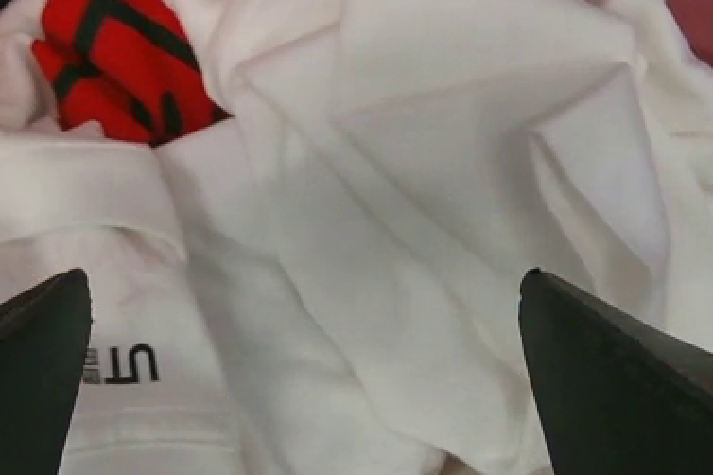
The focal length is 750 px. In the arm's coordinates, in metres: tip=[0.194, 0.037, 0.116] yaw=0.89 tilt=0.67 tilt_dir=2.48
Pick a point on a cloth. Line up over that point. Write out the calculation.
Cloth: at (352, 228)
Where the gripper would land: (307, 232)
Offset right in the picture ≈ 0.012 m
Offset up in the picture ≈ 0.002 m
Picture right, in the arm's axes = (cos(yaw), sin(yaw)) = (cos(0.89), sin(0.89)) = (0.629, 0.777)
Picture up, in the arm's axes = (-sin(yaw), cos(yaw)) = (-0.777, 0.629)
Move = offset right · picture right + offset up · picture up = 0.012 · (0.629, 0.777) + 0.002 · (-0.777, 0.629) = (0.006, 0.011) m
New position = tip + move = (0.194, 0.037) + (0.006, 0.011) = (0.200, 0.048) m
Distance to move = √(0.006² + 0.011²) = 0.013 m
Lined up before the move (within 0.02 m)? 0.013 < 0.02, so yes
